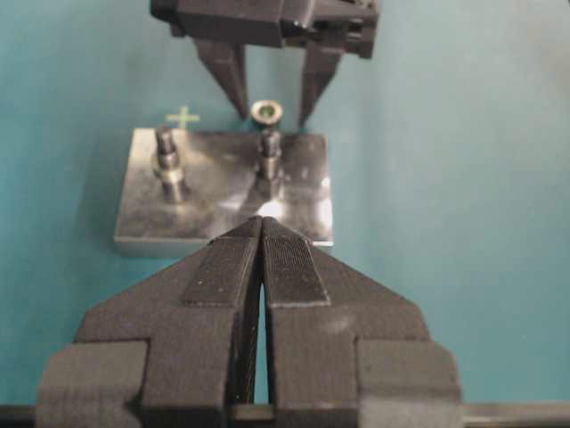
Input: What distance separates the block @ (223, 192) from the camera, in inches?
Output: ~15.7 in.
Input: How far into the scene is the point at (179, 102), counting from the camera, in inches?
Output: ~19.0 in.
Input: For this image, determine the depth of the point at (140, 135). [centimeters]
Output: ~42.7 cm.
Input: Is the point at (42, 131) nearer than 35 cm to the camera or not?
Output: No.
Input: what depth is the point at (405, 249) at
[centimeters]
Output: ~40.9 cm.
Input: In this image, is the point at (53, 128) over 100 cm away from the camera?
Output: No.
